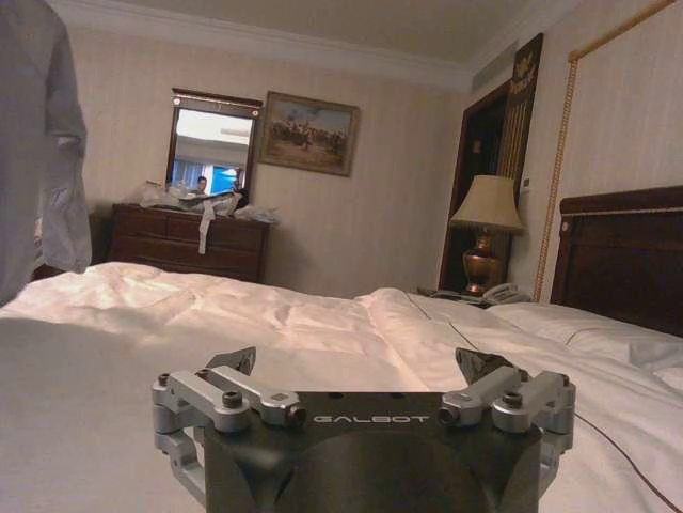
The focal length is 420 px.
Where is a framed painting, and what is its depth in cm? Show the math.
Position in the image: (310, 134)
Endpoints: (263, 126), (355, 141)
Apparent size = sqrt((355 - 263)^2 + (141 - 126)^2) = 93 px
True size ≈ 82.1 cm
Distance = focal length * true size / apparent size = 420 * 82.1 / 93 = 370.8 cm
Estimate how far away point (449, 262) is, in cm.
375.0
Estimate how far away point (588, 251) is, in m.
1.89
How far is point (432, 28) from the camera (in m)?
3.22
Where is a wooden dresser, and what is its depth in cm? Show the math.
Position in the image: (160, 237)
Endpoints: (113, 232), (265, 253)
Apparent size = sqrt((265 - 113)^2 + (253 - 232)^2) = 153 px
True size ≈ 114.4 cm
Distance = focal length * true size / apparent size = 420 * 114.4 / 153 = 314.0 cm
